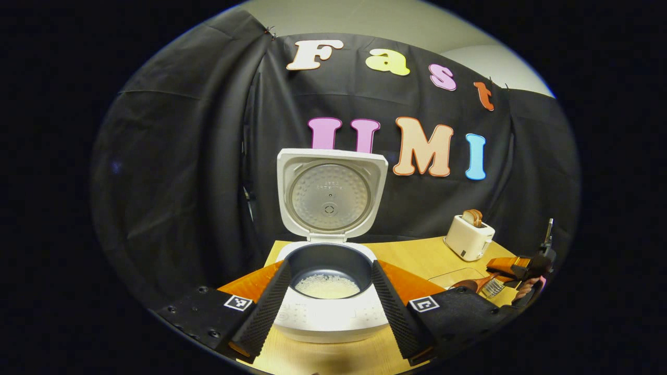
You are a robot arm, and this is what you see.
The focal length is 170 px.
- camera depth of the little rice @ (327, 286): 357 millimetres
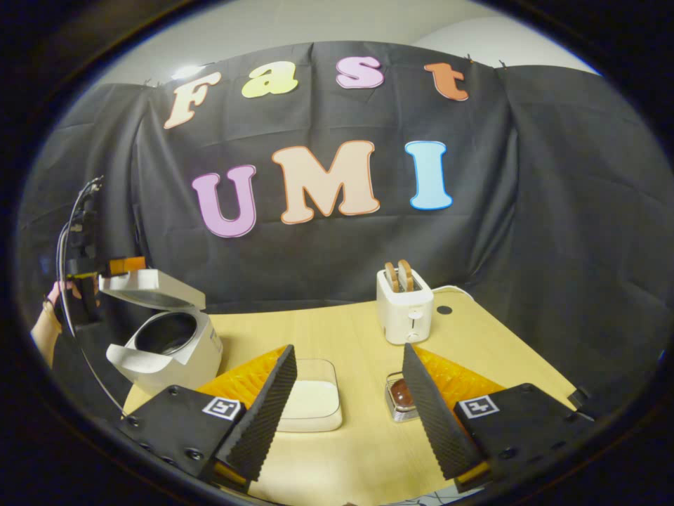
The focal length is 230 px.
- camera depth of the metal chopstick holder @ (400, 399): 303 millimetres
